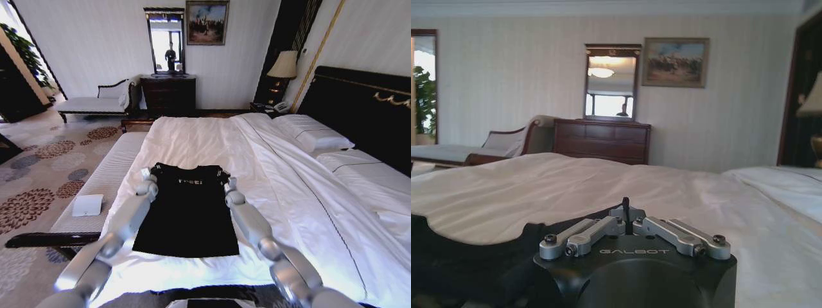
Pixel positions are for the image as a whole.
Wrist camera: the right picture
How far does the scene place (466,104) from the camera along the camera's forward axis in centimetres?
377.0

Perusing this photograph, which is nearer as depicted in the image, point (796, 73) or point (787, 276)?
point (787, 276)

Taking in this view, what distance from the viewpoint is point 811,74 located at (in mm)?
2770

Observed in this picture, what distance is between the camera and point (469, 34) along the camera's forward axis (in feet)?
11.986

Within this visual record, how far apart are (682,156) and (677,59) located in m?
1.250

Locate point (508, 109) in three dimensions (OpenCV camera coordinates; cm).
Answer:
(-154.1, -68.5, 366.1)

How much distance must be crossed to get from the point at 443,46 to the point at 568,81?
6.705 ft

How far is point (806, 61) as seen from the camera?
2.783 metres

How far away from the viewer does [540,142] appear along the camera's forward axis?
306.8 centimetres

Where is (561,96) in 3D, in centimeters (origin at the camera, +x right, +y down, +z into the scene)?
(-72.6, -83.1, 350.1)

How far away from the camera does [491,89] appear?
3.676 metres

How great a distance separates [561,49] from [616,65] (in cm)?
81.3

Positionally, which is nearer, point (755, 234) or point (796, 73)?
point (755, 234)

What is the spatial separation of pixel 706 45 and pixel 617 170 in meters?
2.713

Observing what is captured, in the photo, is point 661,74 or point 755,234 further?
point 661,74

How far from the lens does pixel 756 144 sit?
3108 millimetres

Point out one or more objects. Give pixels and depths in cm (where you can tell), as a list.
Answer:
- black shirt (462,256)
- white sheet (570,187): 74.1 cm

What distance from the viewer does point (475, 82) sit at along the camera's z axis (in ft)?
12.169
